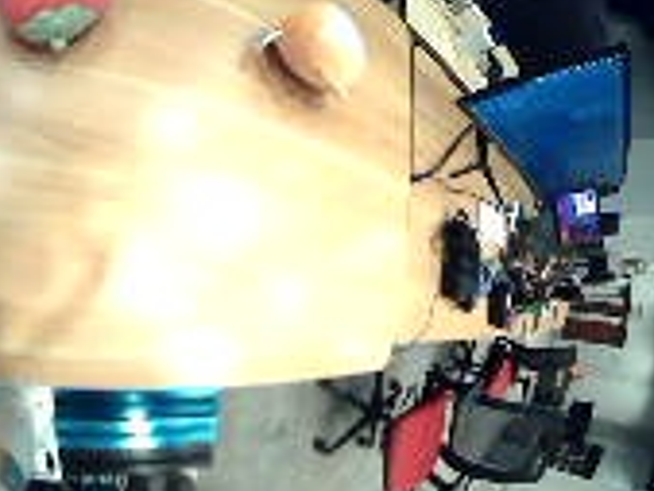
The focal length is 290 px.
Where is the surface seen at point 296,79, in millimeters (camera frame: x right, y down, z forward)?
(-38, -235, 374)

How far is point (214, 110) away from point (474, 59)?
1.072 meters

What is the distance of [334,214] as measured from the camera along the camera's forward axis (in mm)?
415

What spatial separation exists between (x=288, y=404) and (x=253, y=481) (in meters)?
0.452

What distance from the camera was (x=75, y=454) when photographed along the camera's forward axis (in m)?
0.224

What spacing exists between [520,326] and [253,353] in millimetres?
1328

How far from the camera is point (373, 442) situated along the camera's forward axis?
5.076ft

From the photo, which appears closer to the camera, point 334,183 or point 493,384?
point 334,183

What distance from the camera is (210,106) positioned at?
29.7 cm

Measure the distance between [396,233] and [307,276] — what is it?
20.3 centimetres

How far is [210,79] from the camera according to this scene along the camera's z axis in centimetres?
29.6

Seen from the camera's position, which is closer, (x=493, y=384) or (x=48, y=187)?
(x=48, y=187)

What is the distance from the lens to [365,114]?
465mm

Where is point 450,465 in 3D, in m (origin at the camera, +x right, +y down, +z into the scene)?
(0.655, 1.082, 1.167)

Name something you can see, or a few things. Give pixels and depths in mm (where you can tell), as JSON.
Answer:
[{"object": "orange toy", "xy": [319, 48], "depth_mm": 294}, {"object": "blue screen", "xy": [559, 121]}, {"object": "red chair", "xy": [419, 442], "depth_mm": 1067}]

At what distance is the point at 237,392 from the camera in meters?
1.098

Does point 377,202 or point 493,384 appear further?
point 493,384

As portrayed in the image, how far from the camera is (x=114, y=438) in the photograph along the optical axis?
26.2cm
